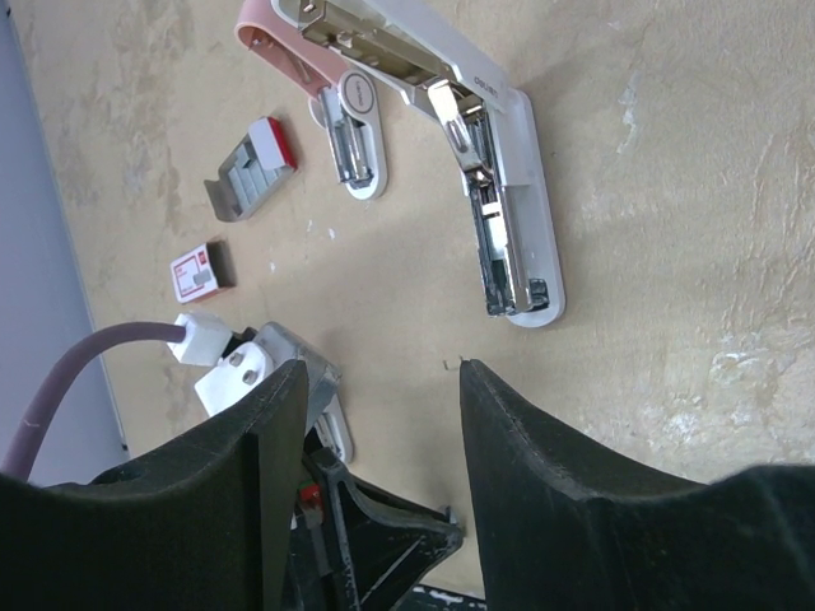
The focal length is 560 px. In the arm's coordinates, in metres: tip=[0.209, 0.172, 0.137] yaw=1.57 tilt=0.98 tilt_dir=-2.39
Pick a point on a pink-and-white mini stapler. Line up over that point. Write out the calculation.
Pink-and-white mini stapler: pixel (339, 85)
Going straight down, the gripper lands at: (595, 299)
Offset right in the picture ≈ -0.128 m
Offset up in the picture ≈ 0.096 m
Picture right, in the arm's axes = (cos(yaw), sin(yaw)) = (cos(1.57), sin(1.57)) = (0.001, 1.000)
Picture up, in the arm's axes = (-sin(yaw), cos(yaw)) = (-1.000, 0.001)
Move = offset right * picture right + offset up * picture up = -0.128 * (0.001, 1.000) + 0.096 * (-1.000, 0.001) = (-0.096, -0.128) m
New position = tip + move = (0.209, 0.172) + (-0.096, -0.128) = (0.113, 0.044) m
Distance to move = sqrt((-0.096)^2 + (-0.128)^2) = 0.160 m
Lined up before moving (within 0.02 m)? 0.160 >= 0.02, so no
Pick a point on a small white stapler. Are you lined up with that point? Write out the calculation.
Small white stapler: pixel (391, 35)
Going straight down, the gripper lands at: (595, 299)
Offset right in the picture ≈ -0.041 m
Offset up in the picture ≈ 0.097 m
Picture right, in the arm's axes = (cos(yaw), sin(yaw)) = (cos(1.57), sin(1.57)) = (0.001, 1.000)
Picture up, in the arm's axes = (-sin(yaw), cos(yaw)) = (-1.000, 0.001)
Move = offset right * picture right + offset up * picture up = -0.041 * (0.001, 1.000) + 0.097 * (-1.000, 0.001) = (-0.097, -0.041) m
New position = tip + move = (0.209, 0.172) + (-0.097, -0.041) = (0.112, 0.131) m
Distance to move = sqrt((-0.097)^2 + (-0.041)^2) = 0.105 m
Lined up (within 0.02 m)? 0.105 >= 0.02, so no
